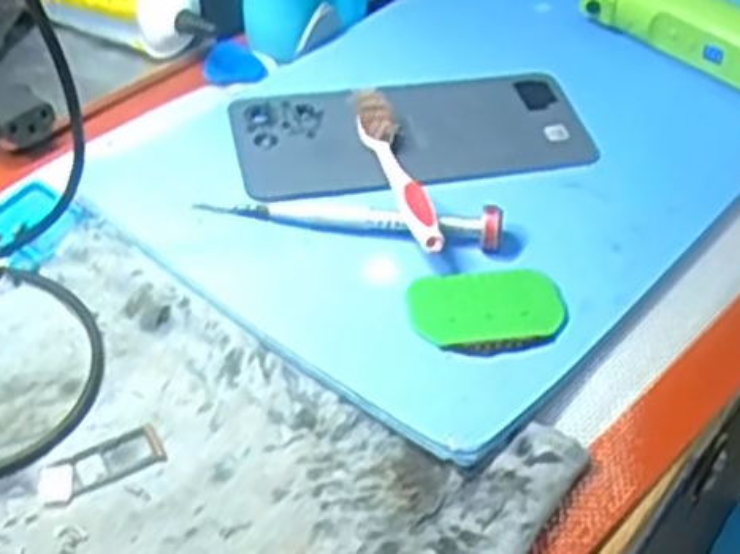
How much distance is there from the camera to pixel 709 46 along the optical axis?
0.49m

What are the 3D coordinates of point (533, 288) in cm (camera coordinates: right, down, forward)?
(6.2, 0.5, 39.5)

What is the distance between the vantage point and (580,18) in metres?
0.53

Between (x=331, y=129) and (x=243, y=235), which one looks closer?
(x=243, y=235)

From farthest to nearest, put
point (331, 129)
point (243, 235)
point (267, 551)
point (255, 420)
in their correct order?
point (331, 129)
point (243, 235)
point (255, 420)
point (267, 551)

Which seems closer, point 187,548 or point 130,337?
point 187,548

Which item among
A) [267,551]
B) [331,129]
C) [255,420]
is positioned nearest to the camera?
[267,551]

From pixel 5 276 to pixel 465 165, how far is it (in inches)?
7.66

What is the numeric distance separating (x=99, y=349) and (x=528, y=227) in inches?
6.87

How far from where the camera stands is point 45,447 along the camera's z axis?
13.77 inches

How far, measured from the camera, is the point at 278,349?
0.37m

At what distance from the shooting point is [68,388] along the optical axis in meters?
0.37

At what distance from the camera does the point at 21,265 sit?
0.40 metres

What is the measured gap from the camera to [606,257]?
0.41 meters

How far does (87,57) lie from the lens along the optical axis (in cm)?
49.8

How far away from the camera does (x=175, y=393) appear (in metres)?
0.36

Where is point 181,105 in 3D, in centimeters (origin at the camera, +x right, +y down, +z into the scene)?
(-8.6, -7.8, 47.7)

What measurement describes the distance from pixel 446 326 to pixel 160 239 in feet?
0.38

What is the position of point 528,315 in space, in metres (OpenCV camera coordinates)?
(0.058, 0.014, 0.384)

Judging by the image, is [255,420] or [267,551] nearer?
[267,551]

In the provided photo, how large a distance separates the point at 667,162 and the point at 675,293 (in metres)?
0.07

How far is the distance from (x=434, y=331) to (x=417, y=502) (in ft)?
0.23

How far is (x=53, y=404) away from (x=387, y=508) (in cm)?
12.2
